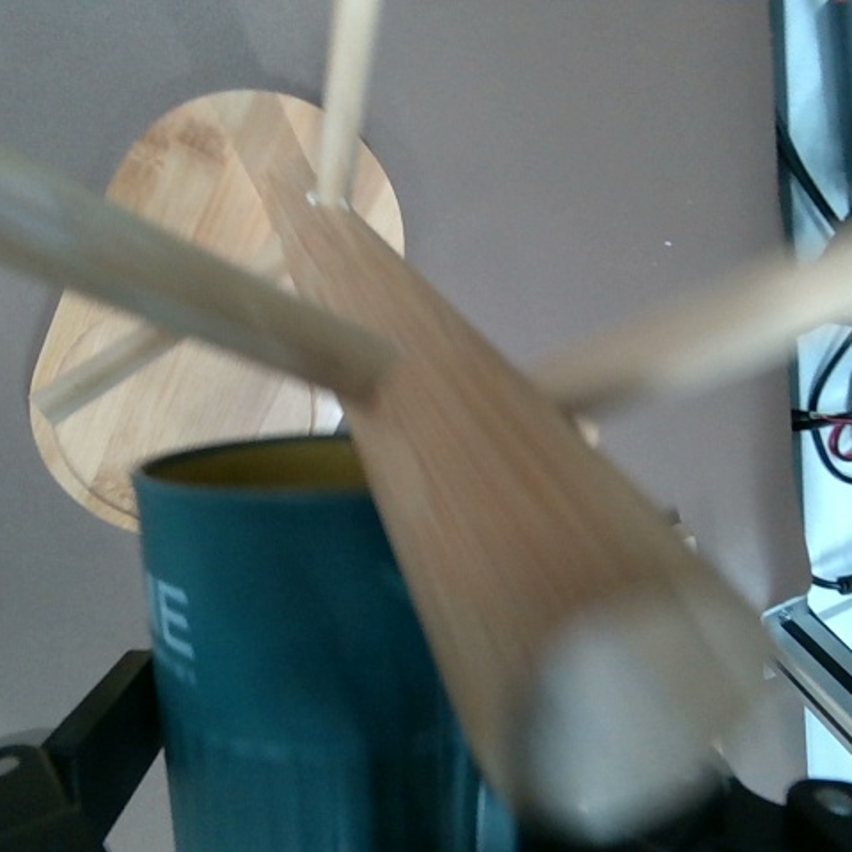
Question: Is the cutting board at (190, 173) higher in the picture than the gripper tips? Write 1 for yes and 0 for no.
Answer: 1.

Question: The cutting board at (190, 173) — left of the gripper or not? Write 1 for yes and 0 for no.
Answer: 1

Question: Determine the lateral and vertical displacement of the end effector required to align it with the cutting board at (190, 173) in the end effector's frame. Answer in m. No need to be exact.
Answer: The sideways and vertical offset from the gripper's axis to the cutting board at (190, 173) is 0.08 metres to the left and 0.16 metres up.

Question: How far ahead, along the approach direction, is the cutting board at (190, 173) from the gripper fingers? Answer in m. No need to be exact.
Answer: Depth-wise, along the approach, the cutting board at (190, 173) lies in front of the fingers by 0.13 metres.

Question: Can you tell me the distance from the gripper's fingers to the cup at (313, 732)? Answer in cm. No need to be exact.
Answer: Right now, the cup at (313, 732) is 6 centimetres from the gripper tips.

